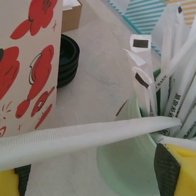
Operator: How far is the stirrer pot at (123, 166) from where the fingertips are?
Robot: 135 mm
